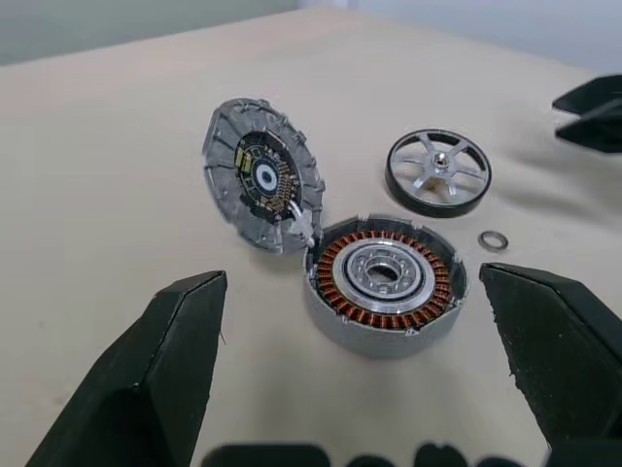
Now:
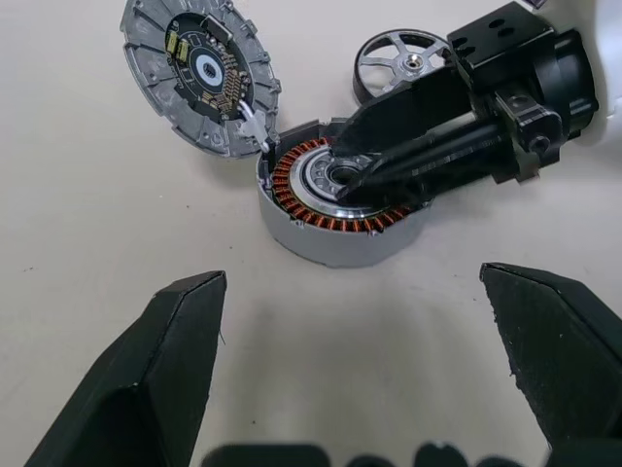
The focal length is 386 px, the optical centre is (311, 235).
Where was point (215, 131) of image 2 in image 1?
[270, 232]
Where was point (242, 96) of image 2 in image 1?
[292, 197]
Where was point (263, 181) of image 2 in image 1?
[309, 275]
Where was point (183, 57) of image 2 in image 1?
[247, 169]
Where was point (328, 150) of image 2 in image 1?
[367, 245]
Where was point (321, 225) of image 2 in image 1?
[362, 320]
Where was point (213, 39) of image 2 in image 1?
[270, 150]
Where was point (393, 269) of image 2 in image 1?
[426, 359]
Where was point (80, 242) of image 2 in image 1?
hidden
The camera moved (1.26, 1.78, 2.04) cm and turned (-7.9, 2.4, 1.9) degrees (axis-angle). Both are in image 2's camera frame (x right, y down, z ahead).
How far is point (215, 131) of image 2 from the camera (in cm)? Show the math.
In image 1: (270, 232)
Lens distortion: small
Without the rotation = (270, 232) rotated by (7.9, -2.4, -1.9) degrees = (252, 180)
Shift in y = 180 - 131 = 49 px
Pixels from centre = 180 - 235 = -55 px
Depth = (focal length * move down - pixels from centre * move ahead) / shift = (386 * 1.78 - (-55) * 2.04) / 49 = (687.08 - (-112.2)) / 49 = 799.28 / 49 = 16.3 cm
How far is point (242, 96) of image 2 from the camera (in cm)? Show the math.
In image 1: (292, 197)
Lens distortion: small
Without the rotation = (292, 197) rotated by (7.9, -2.4, -1.9) degrees = (273, 143)
Shift in y = 143 - 96 = 47 px
Pixels from centre = 143 - 235 = -92 px
Depth = (focal length * move down - pixels from centre * move ahead) / shift = (386 * 1.78 - (-92) * 2.04) / 47 = (687.08 - (-187.68)) / 47 = 874.76 / 47 = 18.6 cm
